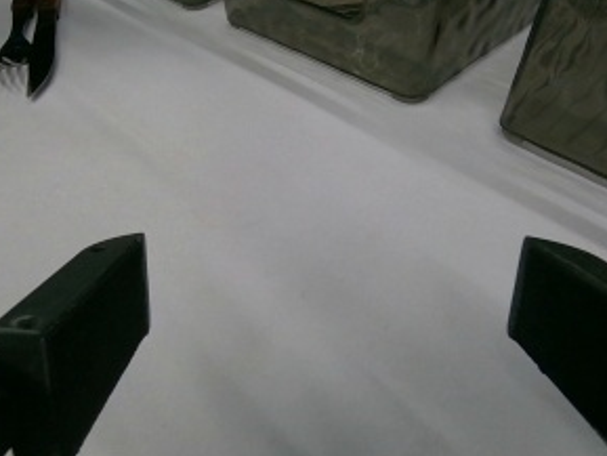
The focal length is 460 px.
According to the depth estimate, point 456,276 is 0.16 metres from the camera.
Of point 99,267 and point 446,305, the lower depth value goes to point 99,267.
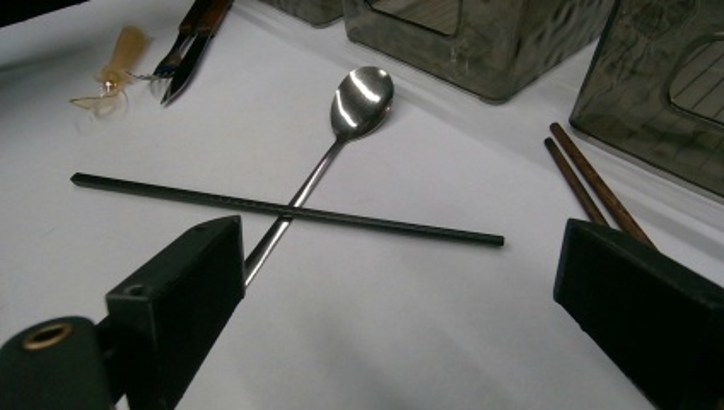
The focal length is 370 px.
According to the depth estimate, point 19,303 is 0.17 metres from the camera.
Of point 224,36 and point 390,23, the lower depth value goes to point 390,23.
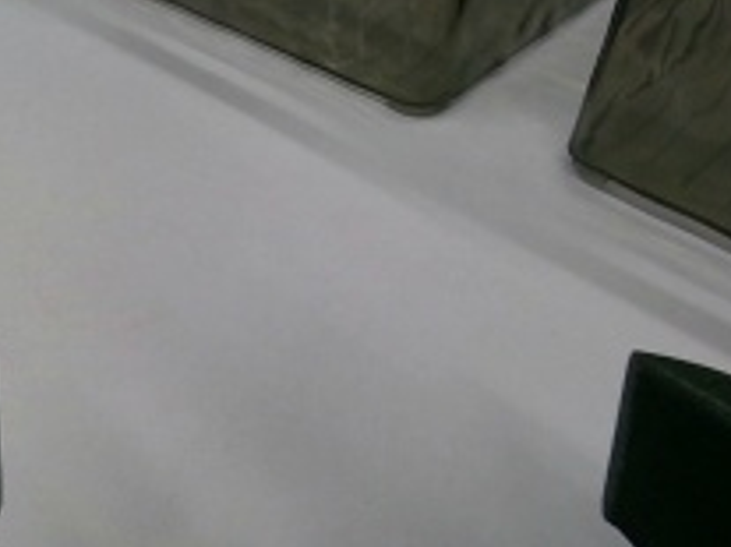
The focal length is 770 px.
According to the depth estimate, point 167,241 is 0.19 metres from the camera.
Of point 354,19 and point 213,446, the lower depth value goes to point 213,446.
